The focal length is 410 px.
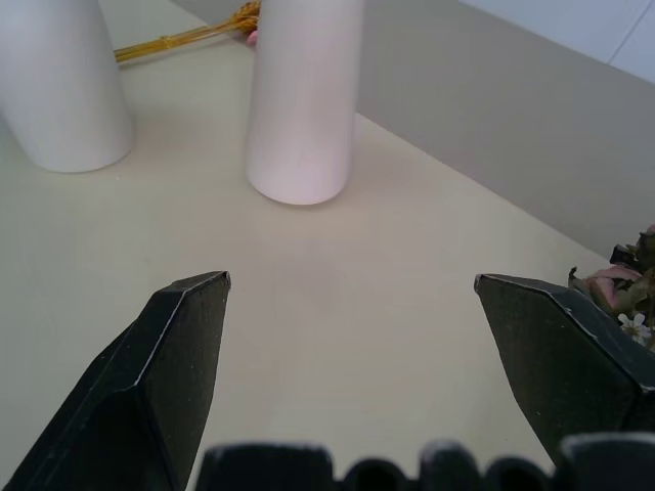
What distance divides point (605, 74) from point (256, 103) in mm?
591

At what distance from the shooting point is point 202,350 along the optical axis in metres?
0.08

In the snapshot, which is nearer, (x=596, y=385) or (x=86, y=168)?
(x=596, y=385)

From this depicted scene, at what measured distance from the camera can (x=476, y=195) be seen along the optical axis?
1.171 feet

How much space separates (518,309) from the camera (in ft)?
0.27

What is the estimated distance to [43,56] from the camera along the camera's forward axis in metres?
0.23

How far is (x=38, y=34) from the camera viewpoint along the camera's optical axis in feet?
0.73

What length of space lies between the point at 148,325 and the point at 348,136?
23.8 centimetres

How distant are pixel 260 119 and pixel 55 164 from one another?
0.15 meters

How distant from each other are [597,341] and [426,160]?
332mm

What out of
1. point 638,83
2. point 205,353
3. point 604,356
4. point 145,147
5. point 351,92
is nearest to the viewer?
point 604,356

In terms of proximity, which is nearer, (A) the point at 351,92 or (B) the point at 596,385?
(B) the point at 596,385

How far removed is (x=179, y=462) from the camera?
6.7 centimetres

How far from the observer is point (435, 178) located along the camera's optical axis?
1.188 ft

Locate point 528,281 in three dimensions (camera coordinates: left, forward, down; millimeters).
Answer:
(-45, 87, 8)

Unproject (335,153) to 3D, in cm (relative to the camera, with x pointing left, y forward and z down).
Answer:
(-0.9, 28.0, -6.3)

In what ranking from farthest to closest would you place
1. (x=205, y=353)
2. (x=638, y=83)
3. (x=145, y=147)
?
(x=638, y=83) → (x=145, y=147) → (x=205, y=353)

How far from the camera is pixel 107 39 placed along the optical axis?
26.8cm

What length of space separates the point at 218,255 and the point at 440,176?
213 millimetres

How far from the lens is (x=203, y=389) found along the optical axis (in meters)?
0.08

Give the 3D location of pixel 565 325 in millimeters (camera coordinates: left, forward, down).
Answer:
(-42, 69, 14)

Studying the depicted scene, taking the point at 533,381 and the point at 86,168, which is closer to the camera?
the point at 533,381

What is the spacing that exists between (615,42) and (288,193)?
0.55 meters
